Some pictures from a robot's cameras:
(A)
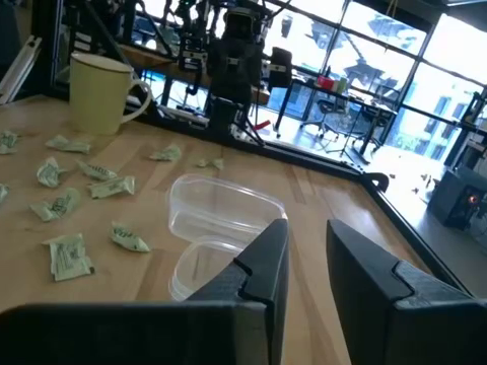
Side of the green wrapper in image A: left.
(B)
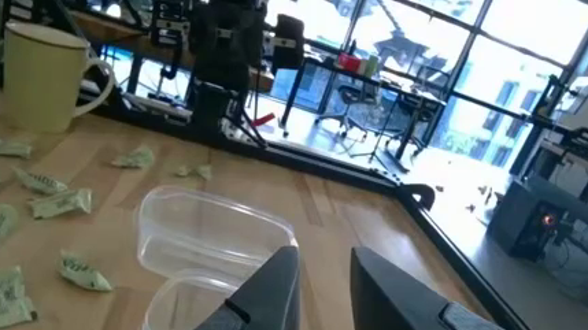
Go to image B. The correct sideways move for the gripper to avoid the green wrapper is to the right.
